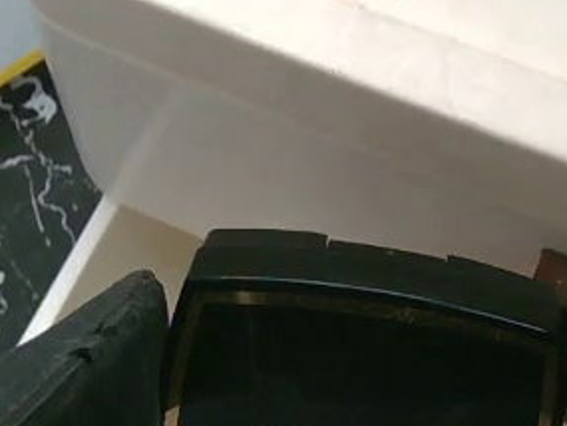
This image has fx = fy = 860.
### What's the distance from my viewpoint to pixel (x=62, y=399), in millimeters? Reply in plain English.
Seen from the camera, pixel (x=62, y=399) lies at a depth of 95 mm.

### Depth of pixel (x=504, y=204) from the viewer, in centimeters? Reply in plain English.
In this image, the depth of pixel (x=504, y=204) is roughly 16.8 cm.

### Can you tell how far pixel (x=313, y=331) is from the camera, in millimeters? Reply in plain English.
Pixel (x=313, y=331) sits 127 mm from the camera.

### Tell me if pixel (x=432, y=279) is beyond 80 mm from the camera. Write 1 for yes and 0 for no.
1

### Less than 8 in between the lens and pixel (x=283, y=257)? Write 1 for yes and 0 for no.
1

